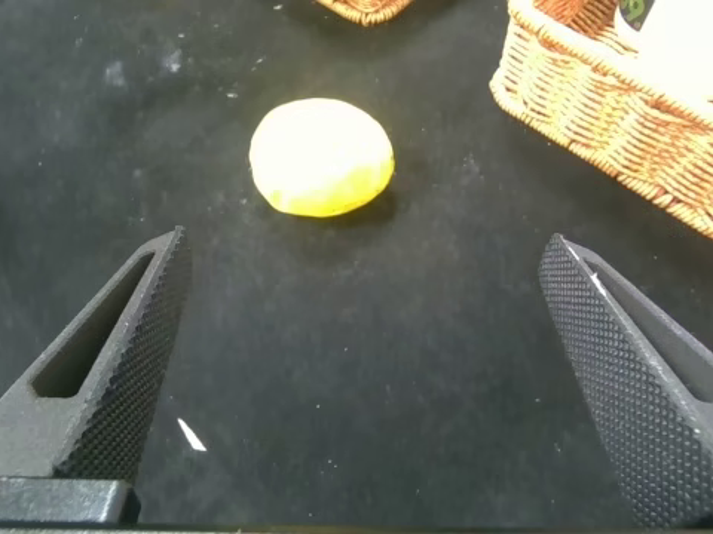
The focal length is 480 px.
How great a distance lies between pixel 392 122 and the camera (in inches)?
12.54

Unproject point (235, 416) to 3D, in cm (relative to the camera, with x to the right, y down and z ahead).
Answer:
(-6.4, 7.9, 25.0)

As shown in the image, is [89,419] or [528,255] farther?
[528,255]

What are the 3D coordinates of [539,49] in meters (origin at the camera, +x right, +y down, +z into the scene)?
(0.098, -0.116, 0.263)

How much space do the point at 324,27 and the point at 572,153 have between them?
0.20 metres

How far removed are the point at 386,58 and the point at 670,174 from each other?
0.19 meters

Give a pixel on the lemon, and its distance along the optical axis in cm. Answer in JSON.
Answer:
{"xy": [321, 156], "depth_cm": 25.2}

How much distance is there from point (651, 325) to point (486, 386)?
0.508 ft

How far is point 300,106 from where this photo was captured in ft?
0.88

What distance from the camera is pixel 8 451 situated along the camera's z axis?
67 millimetres

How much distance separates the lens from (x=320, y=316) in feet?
0.88

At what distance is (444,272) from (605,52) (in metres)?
0.13

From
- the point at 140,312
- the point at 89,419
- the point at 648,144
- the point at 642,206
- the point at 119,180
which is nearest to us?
the point at 89,419

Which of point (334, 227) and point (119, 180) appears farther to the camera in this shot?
point (119, 180)

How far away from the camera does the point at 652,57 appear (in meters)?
0.29

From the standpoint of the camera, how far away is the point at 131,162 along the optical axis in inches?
12.92

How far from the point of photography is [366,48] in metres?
0.35

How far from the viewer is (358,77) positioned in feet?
1.11
